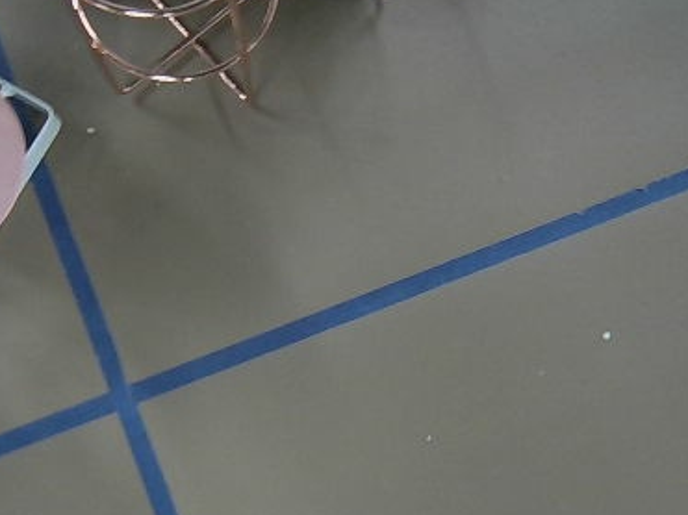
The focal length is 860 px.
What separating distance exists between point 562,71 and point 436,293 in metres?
0.128

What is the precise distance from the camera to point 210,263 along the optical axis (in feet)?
1.341

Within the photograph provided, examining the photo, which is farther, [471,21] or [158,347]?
[471,21]

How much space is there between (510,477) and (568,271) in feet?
0.333

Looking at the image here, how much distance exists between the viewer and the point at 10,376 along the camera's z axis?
0.394 m

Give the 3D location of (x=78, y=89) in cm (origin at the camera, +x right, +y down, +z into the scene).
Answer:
(-12.9, -8.2, 42.0)

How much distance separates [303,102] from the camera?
0.425m

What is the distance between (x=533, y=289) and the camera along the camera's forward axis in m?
0.415

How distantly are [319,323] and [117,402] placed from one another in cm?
10.1

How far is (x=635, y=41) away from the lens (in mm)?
440

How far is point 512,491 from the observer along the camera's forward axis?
397 millimetres

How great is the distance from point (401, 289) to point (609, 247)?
0.102 metres

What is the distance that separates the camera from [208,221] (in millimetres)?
412

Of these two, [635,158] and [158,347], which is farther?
[635,158]

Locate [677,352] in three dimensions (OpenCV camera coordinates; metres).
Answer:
(0.158, 0.045, 0.413)

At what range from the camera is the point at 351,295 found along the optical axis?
0.410 metres

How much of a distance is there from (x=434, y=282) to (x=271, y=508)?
0.429 feet

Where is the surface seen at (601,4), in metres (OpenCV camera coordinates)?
(0.128, -0.126, 0.442)

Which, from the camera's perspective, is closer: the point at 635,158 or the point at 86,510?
the point at 86,510

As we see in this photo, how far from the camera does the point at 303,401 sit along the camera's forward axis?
40.0 cm

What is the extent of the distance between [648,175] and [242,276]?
0.665ft
